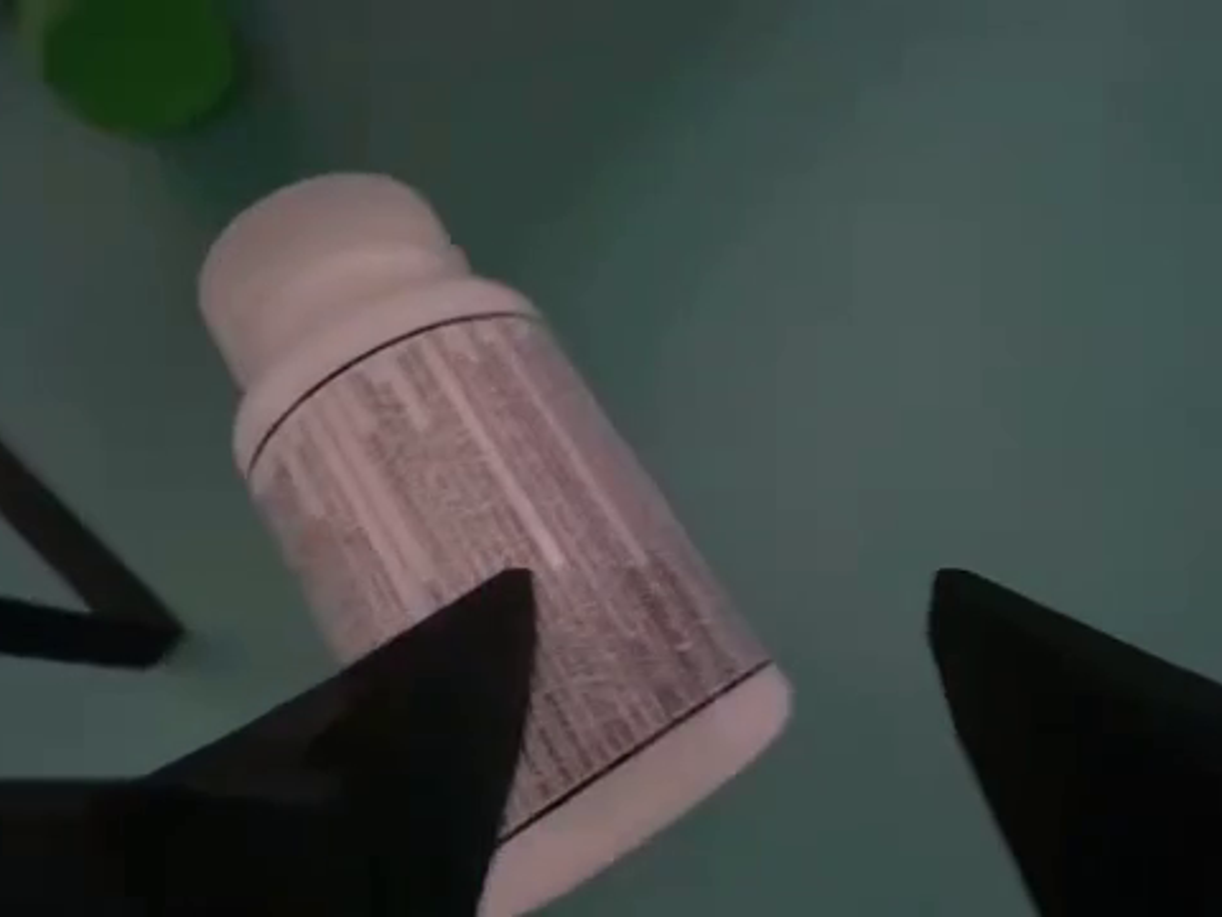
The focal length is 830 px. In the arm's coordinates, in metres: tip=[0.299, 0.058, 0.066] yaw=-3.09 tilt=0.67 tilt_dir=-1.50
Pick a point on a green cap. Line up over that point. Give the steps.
Green cap: at (131, 59)
Where the gripper would land: (716, 661)
Gap right in the picture ≈ -0.144 m
Gap up in the picture ≈ 0.146 m
Picture right, in the arm's axes = (cos(yaw), sin(yaw)) = (cos(-3.09), sin(-3.09)) = (-0.999, -0.052)
Picture up, in the arm's axes = (-sin(yaw), cos(yaw)) = (0.052, -0.999)
Move = gap right × picture right + gap up × picture up = -0.144 × (-0.999, -0.052) + 0.146 × (0.052, -0.999) = (0.151, -0.138) m
New position = tip + move = (0.299, 0.058) + (0.151, -0.138) = (0.450, -0.080) m
Length of the move = √(0.151² + (-0.138)²) = 0.205 m
Lined up before moving (within 0.02 m)? 0.205 ≥ 0.02, so no
